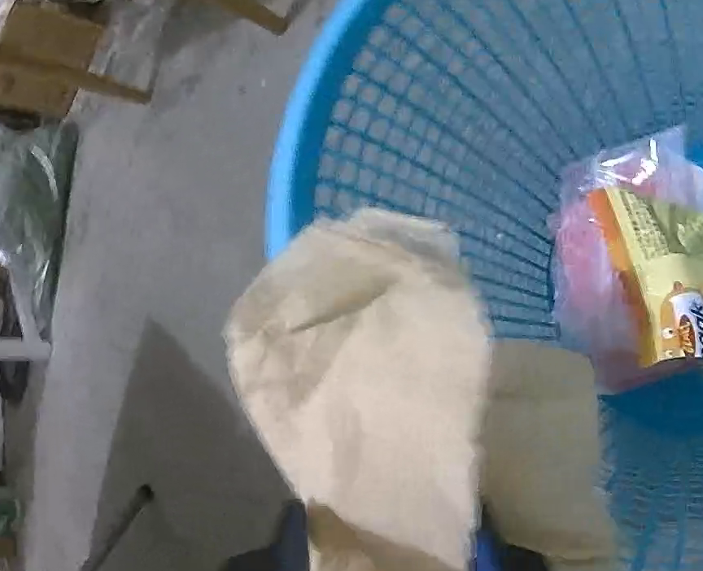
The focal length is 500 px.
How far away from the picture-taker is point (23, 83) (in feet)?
3.386

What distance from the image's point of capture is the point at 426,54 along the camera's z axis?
194 millimetres

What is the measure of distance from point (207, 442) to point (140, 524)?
0.242 meters

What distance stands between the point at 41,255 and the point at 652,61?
112.6cm

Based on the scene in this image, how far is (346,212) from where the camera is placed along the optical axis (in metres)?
0.191

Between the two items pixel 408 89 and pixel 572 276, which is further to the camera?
pixel 572 276

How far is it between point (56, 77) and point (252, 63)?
36.0 cm

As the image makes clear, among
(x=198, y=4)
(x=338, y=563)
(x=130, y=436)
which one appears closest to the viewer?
(x=338, y=563)

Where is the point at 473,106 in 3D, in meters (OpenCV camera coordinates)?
(0.055, -0.086, 0.221)

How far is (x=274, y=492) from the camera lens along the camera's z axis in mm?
463

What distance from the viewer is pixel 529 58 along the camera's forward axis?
211 mm

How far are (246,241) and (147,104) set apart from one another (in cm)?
44.6

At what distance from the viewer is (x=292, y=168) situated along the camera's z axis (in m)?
0.177

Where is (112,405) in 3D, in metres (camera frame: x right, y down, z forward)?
(-0.385, 0.175, 0.720)

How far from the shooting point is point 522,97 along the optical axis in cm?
22.8

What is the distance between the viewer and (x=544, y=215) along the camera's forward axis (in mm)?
280

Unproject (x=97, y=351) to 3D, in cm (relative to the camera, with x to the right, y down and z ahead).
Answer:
(-43.9, 9.5, 77.9)

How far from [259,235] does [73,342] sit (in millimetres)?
577

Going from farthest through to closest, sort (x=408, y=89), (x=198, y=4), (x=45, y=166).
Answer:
(x=45, y=166) → (x=198, y=4) → (x=408, y=89)

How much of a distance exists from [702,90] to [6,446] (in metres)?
1.729

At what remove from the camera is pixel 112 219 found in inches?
31.68

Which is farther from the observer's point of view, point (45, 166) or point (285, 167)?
point (45, 166)

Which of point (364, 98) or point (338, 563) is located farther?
point (364, 98)
